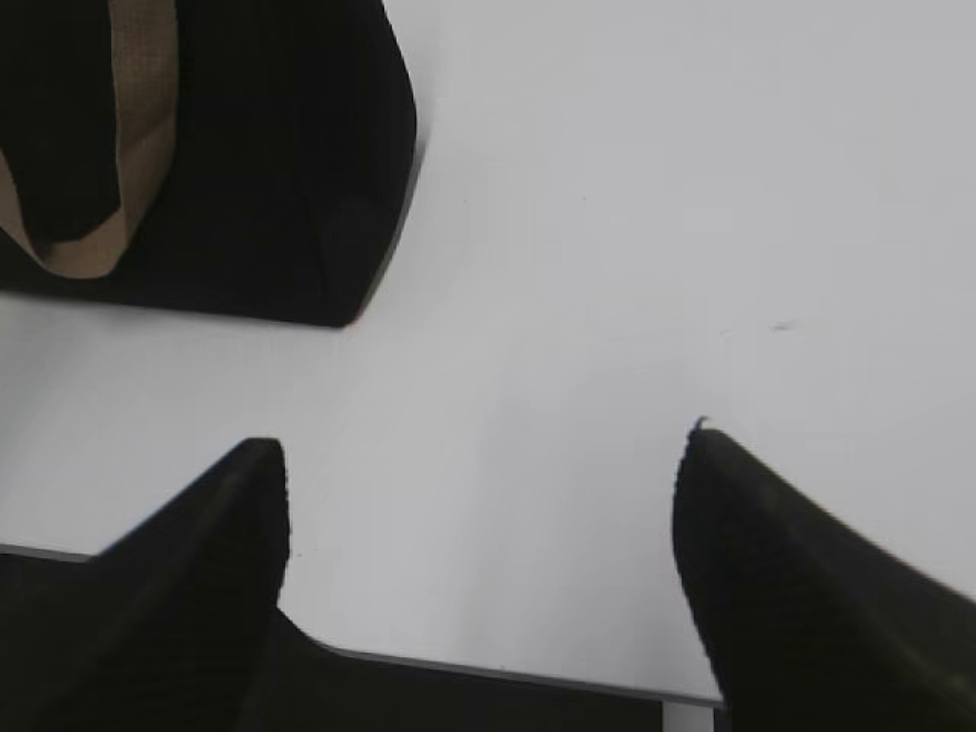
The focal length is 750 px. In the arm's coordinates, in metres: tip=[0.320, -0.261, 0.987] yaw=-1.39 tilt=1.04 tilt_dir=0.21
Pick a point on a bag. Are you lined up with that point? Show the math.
Bag: pixel (229, 151)
Where the gripper would land if lowered straight down: (506, 720)
Error right in the picture: about -0.114 m
Error up in the picture: about 0.215 m
Picture right, in the arm's axes = (cos(yaw), sin(yaw)) = (cos(-1.39), sin(-1.39)) = (0.180, -0.984)
Picture up, in the arm's axes = (-sin(yaw), cos(yaw)) = (0.984, 0.180)
Move = error right * picture right + error up * picture up = -0.114 * (0.180, -0.984) + 0.215 * (0.984, 0.180) = (0.191, 0.151) m
Target = tip + move = (0.320, -0.261) + (0.191, 0.151) = (0.511, -0.110) m
Length of the move = sqrt(0.191^2 + 0.151^2) = 0.243 m
Lined up (within 0.02 m)? 0.243 >= 0.02, so no
